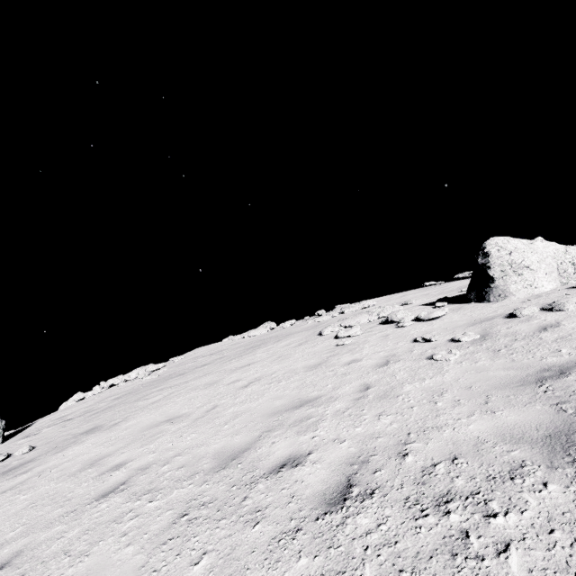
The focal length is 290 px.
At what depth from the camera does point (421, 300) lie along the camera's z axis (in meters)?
15.4

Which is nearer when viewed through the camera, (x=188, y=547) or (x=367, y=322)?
(x=188, y=547)

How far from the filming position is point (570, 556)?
178cm

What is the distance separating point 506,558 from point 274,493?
2.28m

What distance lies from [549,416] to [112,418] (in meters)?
12.0

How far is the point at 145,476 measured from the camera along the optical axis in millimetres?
4957

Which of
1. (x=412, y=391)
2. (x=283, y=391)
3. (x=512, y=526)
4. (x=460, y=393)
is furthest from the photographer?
(x=283, y=391)

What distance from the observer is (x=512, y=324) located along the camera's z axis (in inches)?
266

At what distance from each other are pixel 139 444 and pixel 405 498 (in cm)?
639

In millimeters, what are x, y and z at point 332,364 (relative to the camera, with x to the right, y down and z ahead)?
(1262, 2154, 8156)

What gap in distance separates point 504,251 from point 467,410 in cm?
811

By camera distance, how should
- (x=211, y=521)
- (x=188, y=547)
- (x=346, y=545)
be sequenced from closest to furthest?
(x=346, y=545) < (x=188, y=547) < (x=211, y=521)

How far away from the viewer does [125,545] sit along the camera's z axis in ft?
10.9

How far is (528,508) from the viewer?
2176mm

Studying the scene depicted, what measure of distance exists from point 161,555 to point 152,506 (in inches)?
45.1

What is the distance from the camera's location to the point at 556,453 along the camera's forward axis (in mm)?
2607

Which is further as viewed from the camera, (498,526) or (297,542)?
(297,542)

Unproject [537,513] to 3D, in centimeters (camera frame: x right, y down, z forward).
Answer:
(183, 165, 211)

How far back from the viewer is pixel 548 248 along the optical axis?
963 cm

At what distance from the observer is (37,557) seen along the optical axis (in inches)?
144

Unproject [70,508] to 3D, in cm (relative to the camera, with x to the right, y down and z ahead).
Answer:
(-355, 361, 470)

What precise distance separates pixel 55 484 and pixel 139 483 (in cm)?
280

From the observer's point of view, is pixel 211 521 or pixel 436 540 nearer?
pixel 436 540
